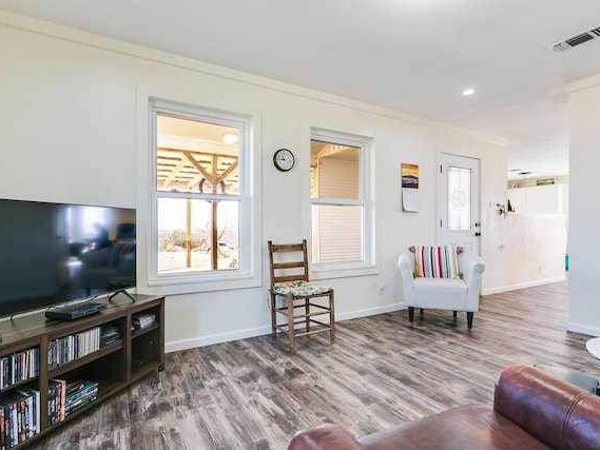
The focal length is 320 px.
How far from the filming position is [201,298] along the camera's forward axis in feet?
9.40

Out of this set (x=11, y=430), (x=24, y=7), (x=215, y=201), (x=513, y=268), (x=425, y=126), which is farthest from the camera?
(x=513, y=268)

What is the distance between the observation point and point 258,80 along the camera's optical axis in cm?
312

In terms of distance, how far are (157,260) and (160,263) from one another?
0.16ft

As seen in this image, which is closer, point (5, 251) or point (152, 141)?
point (5, 251)

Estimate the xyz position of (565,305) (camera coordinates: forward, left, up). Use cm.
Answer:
(445, -360, -109)

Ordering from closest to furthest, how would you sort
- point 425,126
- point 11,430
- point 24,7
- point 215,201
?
1. point 11,430
2. point 24,7
3. point 215,201
4. point 425,126

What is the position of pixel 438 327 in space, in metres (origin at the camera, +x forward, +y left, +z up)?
(3.46, -1.47, -1.09)

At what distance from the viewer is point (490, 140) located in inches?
200

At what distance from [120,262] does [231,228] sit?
3.71 feet

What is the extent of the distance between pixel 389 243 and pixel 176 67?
3004 mm

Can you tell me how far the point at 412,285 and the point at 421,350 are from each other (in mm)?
886

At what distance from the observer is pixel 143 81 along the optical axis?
2.61 meters

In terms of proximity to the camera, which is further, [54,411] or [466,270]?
[466,270]

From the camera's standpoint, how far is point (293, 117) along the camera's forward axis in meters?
3.35

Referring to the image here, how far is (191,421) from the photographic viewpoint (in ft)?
5.83

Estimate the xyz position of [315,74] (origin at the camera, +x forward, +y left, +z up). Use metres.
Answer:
(3.09, -0.15, 1.45)

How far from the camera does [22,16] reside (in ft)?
7.09

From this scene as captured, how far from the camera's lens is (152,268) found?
2.72m

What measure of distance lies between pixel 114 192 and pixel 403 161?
3296 mm

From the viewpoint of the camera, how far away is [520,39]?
2.50m

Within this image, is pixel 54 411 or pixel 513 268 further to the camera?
pixel 513 268

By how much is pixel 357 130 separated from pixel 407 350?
2426 millimetres
